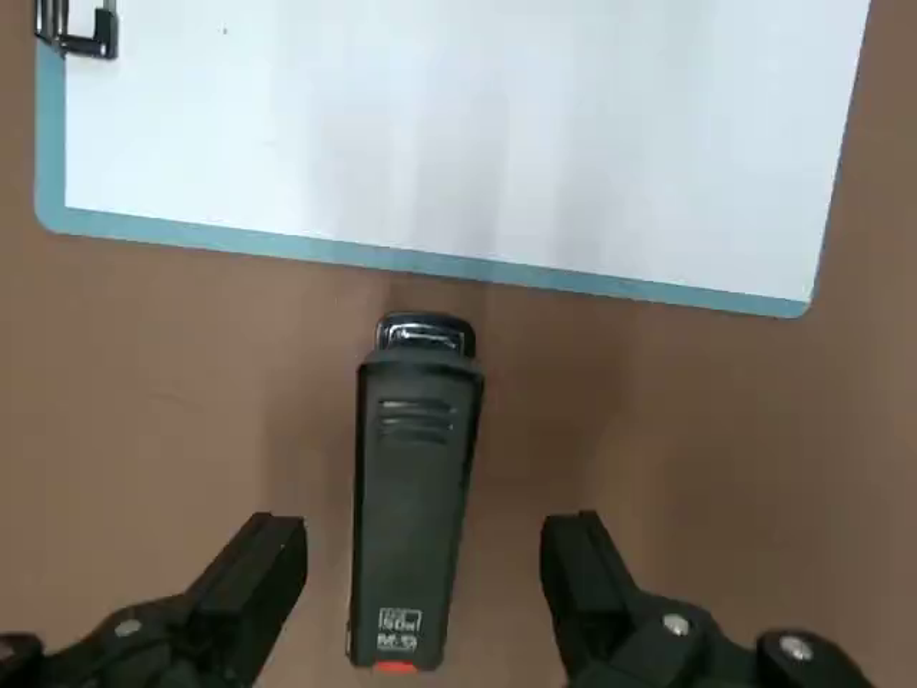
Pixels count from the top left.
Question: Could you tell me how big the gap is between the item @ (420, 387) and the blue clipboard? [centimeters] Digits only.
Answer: 1.5

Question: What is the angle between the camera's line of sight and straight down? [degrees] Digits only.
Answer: 7

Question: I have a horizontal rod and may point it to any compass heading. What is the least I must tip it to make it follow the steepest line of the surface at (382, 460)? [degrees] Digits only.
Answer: 14

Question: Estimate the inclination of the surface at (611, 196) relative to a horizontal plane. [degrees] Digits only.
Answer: 1

